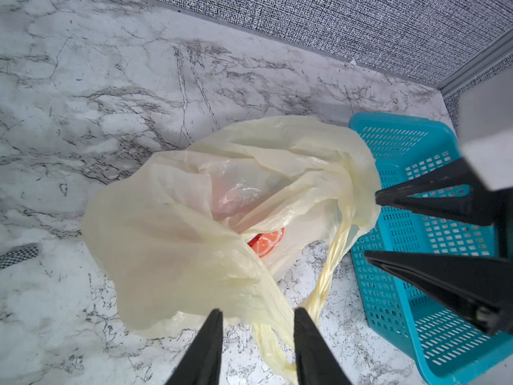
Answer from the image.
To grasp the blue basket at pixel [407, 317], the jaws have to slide right.
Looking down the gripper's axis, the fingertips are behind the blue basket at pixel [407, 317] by 10.5 cm.
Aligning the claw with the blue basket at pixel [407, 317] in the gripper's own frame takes 18.1 cm right and 14.7 cm down.
